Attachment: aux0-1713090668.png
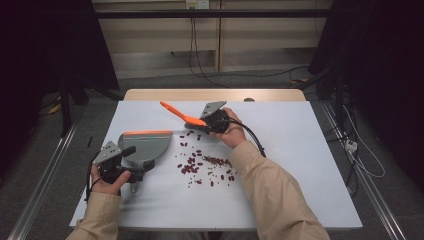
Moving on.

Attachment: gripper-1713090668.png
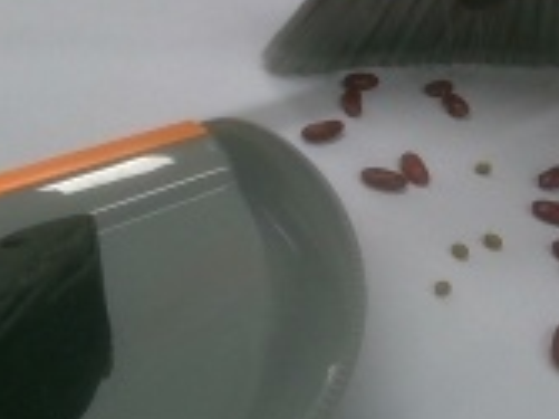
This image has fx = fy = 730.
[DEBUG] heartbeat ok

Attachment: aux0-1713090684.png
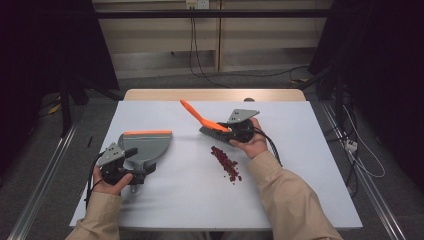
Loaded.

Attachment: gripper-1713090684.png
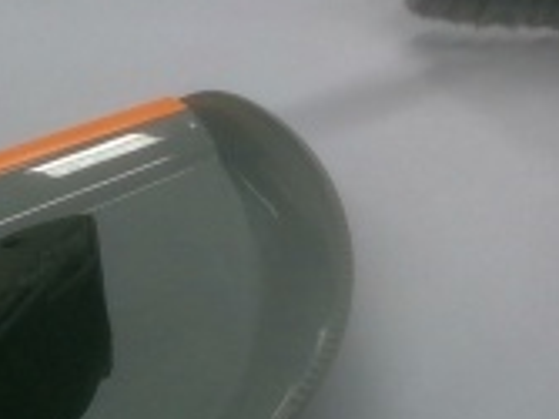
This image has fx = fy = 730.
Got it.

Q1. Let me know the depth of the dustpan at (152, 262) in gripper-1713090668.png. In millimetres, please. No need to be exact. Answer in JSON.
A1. {"estimate_mm": 216}

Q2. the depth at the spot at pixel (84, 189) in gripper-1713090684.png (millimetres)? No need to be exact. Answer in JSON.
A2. {"estimate_mm": 224}

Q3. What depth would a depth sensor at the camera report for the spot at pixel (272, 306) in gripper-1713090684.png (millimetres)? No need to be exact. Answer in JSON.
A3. {"estimate_mm": 196}

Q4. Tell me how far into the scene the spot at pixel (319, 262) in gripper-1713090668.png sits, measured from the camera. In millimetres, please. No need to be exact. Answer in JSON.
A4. {"estimate_mm": 202}

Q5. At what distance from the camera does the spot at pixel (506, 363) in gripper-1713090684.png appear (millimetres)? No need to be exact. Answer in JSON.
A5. {"estimate_mm": 185}

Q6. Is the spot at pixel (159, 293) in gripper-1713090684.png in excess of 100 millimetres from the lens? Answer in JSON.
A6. {"estimate": true}

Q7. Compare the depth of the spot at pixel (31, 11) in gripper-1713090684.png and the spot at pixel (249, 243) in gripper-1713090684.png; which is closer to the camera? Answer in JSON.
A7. {"estimate": "spot at pixel (249, 243) in gripper-1713090684.png"}

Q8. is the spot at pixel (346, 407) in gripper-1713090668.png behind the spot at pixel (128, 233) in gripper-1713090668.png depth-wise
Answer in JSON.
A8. {"estimate": false}

